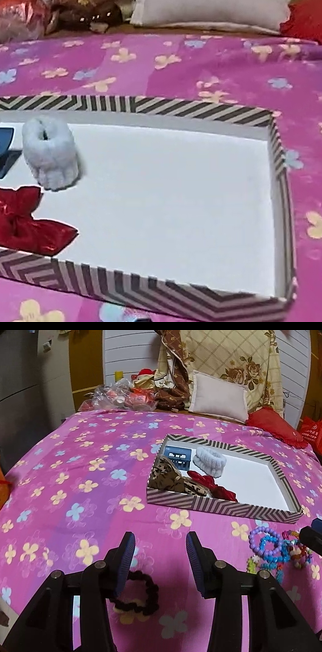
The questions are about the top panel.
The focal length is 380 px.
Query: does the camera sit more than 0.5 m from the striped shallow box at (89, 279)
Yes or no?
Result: No.
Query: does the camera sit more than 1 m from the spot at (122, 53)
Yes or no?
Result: No.
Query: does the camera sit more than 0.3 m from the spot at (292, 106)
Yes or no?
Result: Yes.
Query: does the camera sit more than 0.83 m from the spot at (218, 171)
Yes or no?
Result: No.
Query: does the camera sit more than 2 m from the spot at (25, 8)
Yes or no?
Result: No.
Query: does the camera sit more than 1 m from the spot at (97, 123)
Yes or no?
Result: No.
